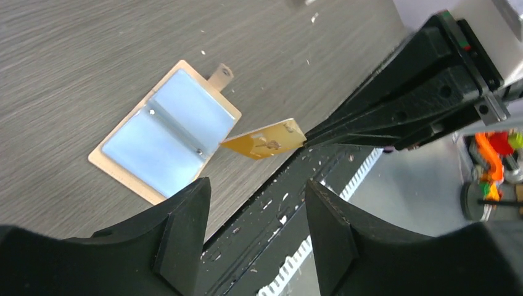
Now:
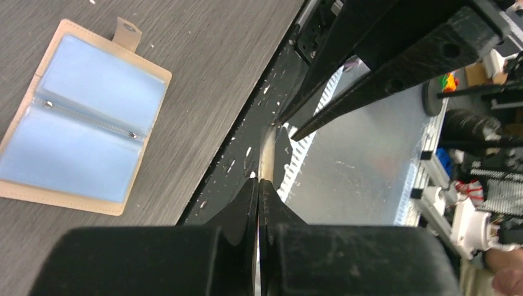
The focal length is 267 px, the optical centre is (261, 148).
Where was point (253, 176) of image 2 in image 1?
[284, 220]
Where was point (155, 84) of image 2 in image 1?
[228, 119]
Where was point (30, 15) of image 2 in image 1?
[163, 53]
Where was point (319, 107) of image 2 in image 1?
[356, 177]
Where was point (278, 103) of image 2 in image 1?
[319, 162]
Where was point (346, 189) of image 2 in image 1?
hidden
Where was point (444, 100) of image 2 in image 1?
[486, 208]
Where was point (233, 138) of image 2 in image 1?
[275, 180]
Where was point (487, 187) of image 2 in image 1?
out of view
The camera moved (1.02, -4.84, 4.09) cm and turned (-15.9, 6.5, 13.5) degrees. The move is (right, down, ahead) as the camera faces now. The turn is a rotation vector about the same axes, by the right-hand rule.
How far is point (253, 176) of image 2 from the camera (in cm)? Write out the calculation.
In image 1: (284, 220)
Lens distortion: small
Without the rotation = (284, 220) rotated by (15.9, -6.5, -13.5) degrees = (260, 141)
Shift in y = 141 − 176 = -35 px
Pixels from centre = 141 − 148 = -7 px
Depth = (focal length × move down − pixels from centre × move ahead) ÷ shift = (267 × (-4.84) − (-7) × 4.09) ÷ (-35) = (-1292.28 − (-28.63)) ÷ (-35) = -1263.65 ÷ (-35) = 36.1 cm
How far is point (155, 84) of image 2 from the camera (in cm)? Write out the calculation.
In image 1: (228, 119)
Lens distortion: small
Without the rotation = (228, 119) rotated by (15.9, -6.5, -13.5) degrees = (178, 52)
Shift in y = 52 − 84 = -32 px
Pixels from centre = 52 − 148 = -96 px
Depth = (focal length × move down − pixels from centre × move ahead) ÷ shift = (267 × (-4.84) − (-96) × 4.09) ÷ (-32) = (-1292.28 − (-392.64)) ÷ (-32) = -899.64 ÷ (-32) = 28.1 cm
